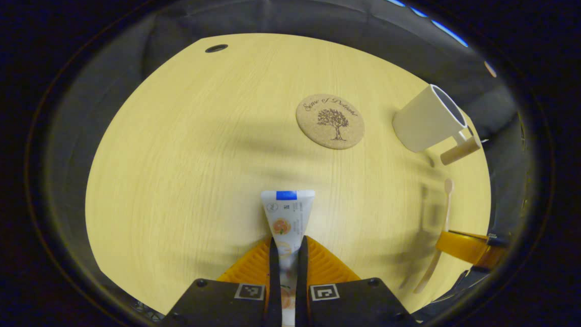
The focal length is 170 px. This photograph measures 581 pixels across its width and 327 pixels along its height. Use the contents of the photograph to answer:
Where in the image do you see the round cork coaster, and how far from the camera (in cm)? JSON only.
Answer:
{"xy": [330, 121], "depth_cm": 21.4}

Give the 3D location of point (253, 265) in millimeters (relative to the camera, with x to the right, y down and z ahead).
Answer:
(-26, 79, 88)

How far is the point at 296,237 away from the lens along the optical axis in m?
0.111

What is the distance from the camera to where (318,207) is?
16.8 centimetres

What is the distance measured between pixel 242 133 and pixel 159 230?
17.8 centimetres

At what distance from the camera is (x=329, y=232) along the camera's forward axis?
0.158m

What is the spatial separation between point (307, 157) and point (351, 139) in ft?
0.233

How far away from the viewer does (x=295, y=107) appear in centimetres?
22.0

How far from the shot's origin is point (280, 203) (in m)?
0.115

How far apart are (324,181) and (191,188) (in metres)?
0.154

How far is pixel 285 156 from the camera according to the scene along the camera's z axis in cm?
18.7

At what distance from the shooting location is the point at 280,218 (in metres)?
0.113

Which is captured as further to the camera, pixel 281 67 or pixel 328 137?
pixel 281 67

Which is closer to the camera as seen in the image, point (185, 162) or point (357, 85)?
point (185, 162)

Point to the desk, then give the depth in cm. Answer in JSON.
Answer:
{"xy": [178, 150], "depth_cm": 17.1}

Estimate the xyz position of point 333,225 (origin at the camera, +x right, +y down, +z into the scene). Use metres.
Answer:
(0.048, 0.077, 0.162)

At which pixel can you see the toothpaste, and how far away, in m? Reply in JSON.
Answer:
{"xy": [287, 222], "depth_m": 0.113}

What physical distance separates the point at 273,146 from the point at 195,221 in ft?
0.442

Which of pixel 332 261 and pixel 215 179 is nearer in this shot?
pixel 332 261

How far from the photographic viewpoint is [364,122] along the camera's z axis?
9.01 inches
